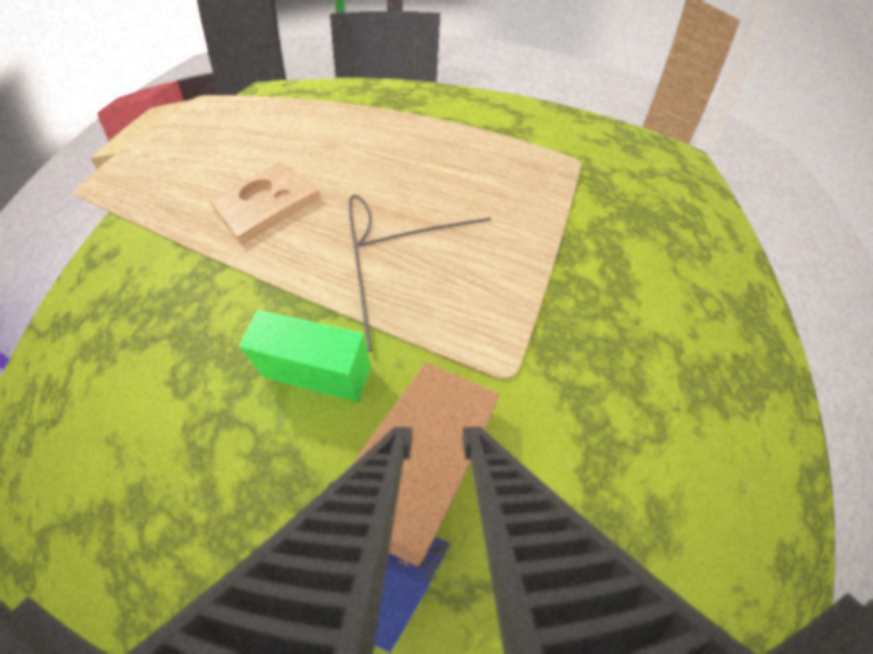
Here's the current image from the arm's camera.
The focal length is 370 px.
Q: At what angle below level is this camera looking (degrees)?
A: 57 degrees.
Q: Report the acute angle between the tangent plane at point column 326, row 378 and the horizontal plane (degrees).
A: 90 degrees.
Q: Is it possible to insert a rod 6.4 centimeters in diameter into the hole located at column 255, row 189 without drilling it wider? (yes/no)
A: No.
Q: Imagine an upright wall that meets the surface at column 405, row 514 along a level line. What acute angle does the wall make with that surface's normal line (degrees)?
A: 20 degrees.
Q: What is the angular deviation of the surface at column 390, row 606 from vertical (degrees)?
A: 90 degrees.
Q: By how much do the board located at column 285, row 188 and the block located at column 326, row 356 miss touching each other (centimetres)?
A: 11.2 centimeters.
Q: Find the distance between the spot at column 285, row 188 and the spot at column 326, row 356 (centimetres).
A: 20.8 centimeters.
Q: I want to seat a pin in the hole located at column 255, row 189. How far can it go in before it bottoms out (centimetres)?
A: 1.0 centimeters.
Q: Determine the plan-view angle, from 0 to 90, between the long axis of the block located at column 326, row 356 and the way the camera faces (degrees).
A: 82 degrees.
